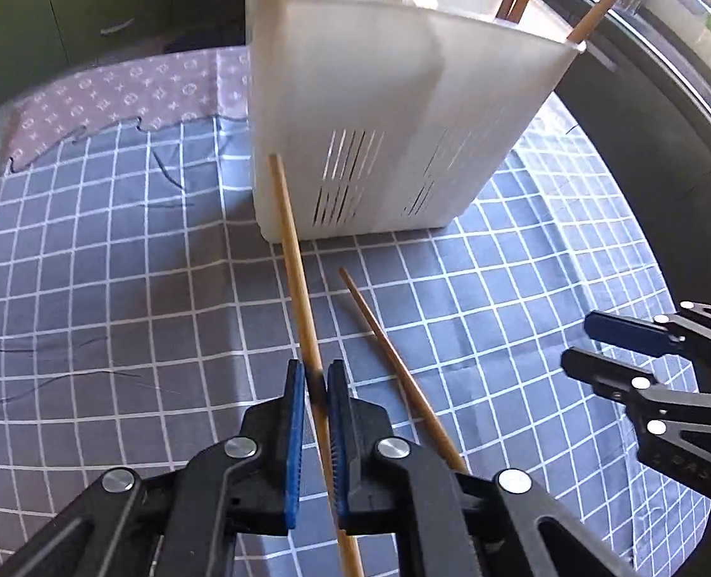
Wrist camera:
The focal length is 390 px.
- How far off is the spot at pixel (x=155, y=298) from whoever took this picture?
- 20.2 centimeters or so.
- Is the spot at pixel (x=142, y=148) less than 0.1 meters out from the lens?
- No.
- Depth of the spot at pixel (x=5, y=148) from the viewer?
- It's roughly 22.0 centimeters from the lens.
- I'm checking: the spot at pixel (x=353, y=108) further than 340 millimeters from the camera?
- No.
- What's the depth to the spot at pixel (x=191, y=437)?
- 17.7 centimeters.
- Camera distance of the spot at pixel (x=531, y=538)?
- About 5.4 centimeters.
